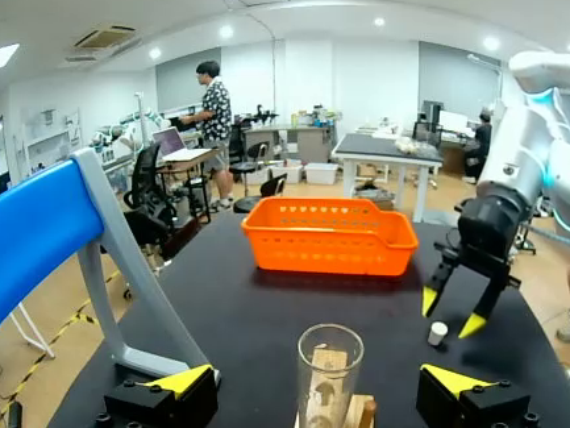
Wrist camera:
<question>please estimate depth for the surface at (x=117, y=83)
Options: 4.37 m | 7.76 m</question>
<answer>4.37 m</answer>
<question>camera to the surface at (x=187, y=94) distance pls
Options: 9.15 m | 1.82 m | 5.34 m | 3.12 m</question>
<answer>5.34 m</answer>
<question>How far off is the surface at (x=375, y=108) from whoever took this picture?
Options: 2.78 m | 4.63 m</question>
<answer>4.63 m</answer>
<question>So how far away from us is the surface at (x=125, y=302) in this picture?
Options: 1.64 m | 1.08 m</question>
<answer>1.64 m</answer>
<question>How far from the camera would you say the surface at (x=273, y=153) is?
Options: 14.92 m | 2.05 m | 7.70 m | 3.97 m</question>
<answer>3.97 m</answer>
